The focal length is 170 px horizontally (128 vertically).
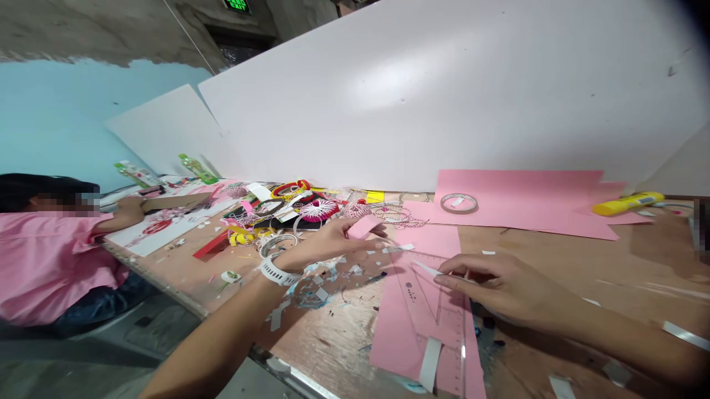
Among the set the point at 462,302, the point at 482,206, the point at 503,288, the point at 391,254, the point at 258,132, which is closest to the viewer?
the point at 503,288

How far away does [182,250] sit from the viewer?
1.609 feet

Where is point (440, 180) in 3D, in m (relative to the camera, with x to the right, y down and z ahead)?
(0.216, -0.065, 0.467)

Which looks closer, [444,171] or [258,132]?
[444,171]

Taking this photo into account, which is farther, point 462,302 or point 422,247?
point 422,247

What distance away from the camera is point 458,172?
1.466 ft

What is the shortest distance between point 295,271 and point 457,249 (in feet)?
0.98

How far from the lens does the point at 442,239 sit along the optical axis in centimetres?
36.4

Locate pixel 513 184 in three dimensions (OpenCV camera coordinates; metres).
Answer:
(0.365, -0.044, 0.413)

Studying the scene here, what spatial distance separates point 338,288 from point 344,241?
0.14 meters

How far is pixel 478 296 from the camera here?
193 millimetres

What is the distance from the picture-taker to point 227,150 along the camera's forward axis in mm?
1046

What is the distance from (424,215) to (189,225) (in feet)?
2.57

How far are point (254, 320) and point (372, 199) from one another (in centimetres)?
40.9

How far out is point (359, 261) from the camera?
1.156ft

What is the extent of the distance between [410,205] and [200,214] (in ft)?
2.51

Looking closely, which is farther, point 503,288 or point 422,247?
point 422,247

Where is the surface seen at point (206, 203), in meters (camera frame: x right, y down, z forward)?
(-0.655, 0.026, 0.730)

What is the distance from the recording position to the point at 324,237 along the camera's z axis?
0.869 ft

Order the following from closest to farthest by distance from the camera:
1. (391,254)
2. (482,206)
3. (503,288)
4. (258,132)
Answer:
1. (503,288)
2. (391,254)
3. (482,206)
4. (258,132)

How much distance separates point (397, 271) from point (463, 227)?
0.20 meters

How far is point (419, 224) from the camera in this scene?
41.0cm

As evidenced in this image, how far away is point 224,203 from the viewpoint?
70.9cm
